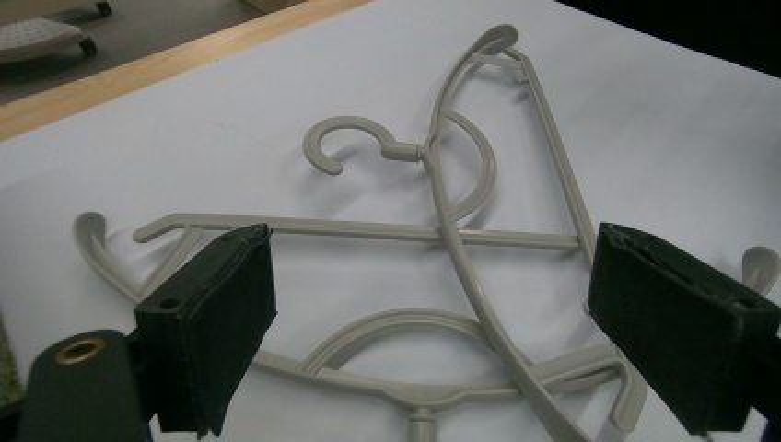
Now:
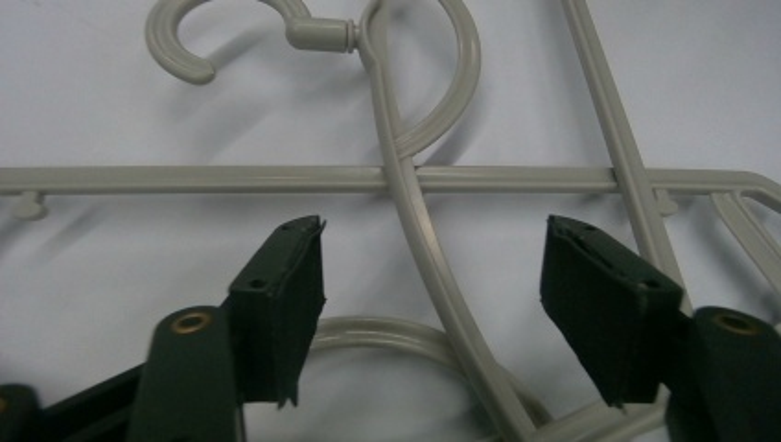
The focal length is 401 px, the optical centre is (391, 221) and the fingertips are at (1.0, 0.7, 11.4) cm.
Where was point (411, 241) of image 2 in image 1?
[458, 269]
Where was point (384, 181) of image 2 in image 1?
[439, 235]
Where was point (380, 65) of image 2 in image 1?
[436, 169]
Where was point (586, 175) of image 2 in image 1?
[561, 239]
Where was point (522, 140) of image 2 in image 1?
[522, 219]
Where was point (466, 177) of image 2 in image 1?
[490, 236]
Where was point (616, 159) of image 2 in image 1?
[580, 230]
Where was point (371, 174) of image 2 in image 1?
[430, 231]
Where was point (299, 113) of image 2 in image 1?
[382, 196]
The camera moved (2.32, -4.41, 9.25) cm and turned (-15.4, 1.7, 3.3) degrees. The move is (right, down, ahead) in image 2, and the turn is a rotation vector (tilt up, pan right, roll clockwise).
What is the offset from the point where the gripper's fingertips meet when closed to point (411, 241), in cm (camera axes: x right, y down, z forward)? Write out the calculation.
In image 1: (458, 269)
Lens distortion: small
Corrected for the turn = (458, 269) rotated by (15.4, -1.7, -3.3) degrees = (446, 157)
Disparity in y = 157 - 241 = -84 px
Pixels from centre = 157 - 221 = -64 px
Depth = (focal length * move down - pixels from centre * move ahead) / disparity = (401 * (-4.41) - (-64) * 9.25) / (-84) = (-1768.41 - (-592)) / (-84) = -1176.41 / (-84) = 14.0 cm
Right of the camera = (x - centre x) * depth / focal length = (411 - 391) * 14.0 / 401 = 0.7 cm
Down from the camera = (y - centre y) * depth / focal length = (241 - 221) * 14.0 / 401 = 0.7 cm
Offset = (right, down, depth) - fingertips = (0.7, 0.7, 14.0) - (1.0, 0.7, 11.4) = (-0.3, 0.0, 2.6) cm
Is that point where the fingertips would close? no
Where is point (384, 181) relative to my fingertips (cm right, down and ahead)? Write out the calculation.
In image 1: (439, 235)
Lens distortion: small
Corrected for the turn = (439, 235) rotated by (15.4, -1.7, -3.3) degrees = (426, 123)
Disparity in y = 123 - 181 = -58 px
Pixels from centre = 123 - 221 = -98 px
Depth = (focal length * move down - pixels from centre * move ahead) / disparity = (401 * (-4.41) - (-98) * 9.25) / (-58) = (-1768.41 - (-906.5)) / (-58) = -861.91 / (-58) = 14.9 cm
Right of the camera = (x - centre x) * depth / focal length = (384 - 391) * 14.9 / 401 = -0.3 cm
Down from the camera = (y - centre y) * depth / focal length = (181 - 221) * 14.9 / 401 = -1.5 cm
Offset = (right, down, depth) - fingertips = (-0.3, -1.5, 14.9) - (1.0, 0.7, 11.4) = (-1.3, -2.2, 3.5) cm
Is that point where the fingertips would close? no
